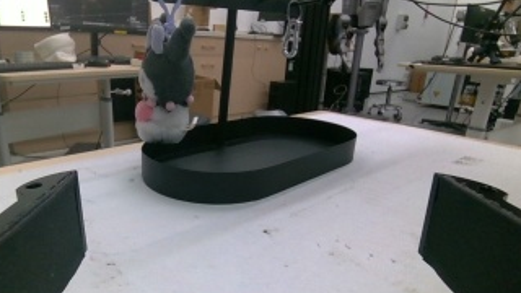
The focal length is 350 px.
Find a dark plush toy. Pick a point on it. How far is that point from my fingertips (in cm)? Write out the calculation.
Where the fingertips would meet: pixel (246, 190), depth ≈ 11.4 cm
Dark plush toy: pixel (166, 72), depth ≈ 33.6 cm
Forward = object depth − fingertip depth = 33.6 − 11.4 = 22.2 cm
Right of the fingertips ≈ -5.7 cm
Down from the fingertips ≈ -9.8 cm
Total distance = √(forward² + right² + down²) = √(22.2² + (-5.7)² + (-9.8)²) = 24.9 cm
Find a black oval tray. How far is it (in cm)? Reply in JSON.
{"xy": [238, 160], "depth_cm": 42.1}
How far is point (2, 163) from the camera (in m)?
1.633
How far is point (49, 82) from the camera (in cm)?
131.0
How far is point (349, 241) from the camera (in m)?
0.257
